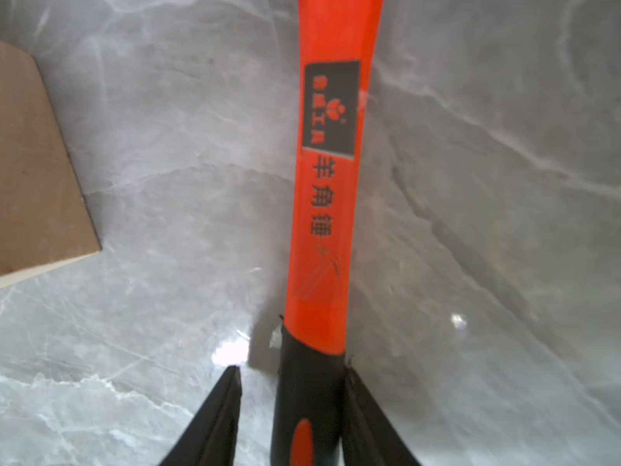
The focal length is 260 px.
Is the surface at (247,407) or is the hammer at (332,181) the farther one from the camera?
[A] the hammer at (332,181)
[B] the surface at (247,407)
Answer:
B
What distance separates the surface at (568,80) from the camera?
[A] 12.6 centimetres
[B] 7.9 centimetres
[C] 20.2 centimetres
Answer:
B
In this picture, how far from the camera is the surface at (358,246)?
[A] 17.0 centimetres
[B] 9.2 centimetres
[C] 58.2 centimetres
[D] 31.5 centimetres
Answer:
B
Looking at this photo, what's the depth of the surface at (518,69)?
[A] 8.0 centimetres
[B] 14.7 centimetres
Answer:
A
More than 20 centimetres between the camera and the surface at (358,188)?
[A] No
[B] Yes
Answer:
A
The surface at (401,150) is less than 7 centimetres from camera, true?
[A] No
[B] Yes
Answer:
A
